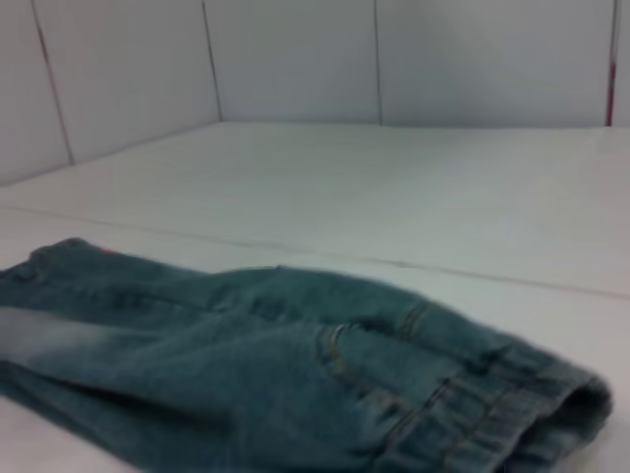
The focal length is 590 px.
the depth at the point at x=463, y=291? Report lengths in mm. Format: JSON
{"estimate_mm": 465}
What depth does the camera see the point at x=79, y=411 at? Report lengths in mm. Format: JSON
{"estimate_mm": 340}
The point at x=367, y=63 from the point at x=447, y=402, distance? Report lengths in mm. Format: JSON
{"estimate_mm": 898}
Quick one: depth of the point at x=414, y=112? Report lengths in mm. Format: JSON
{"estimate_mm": 1082}
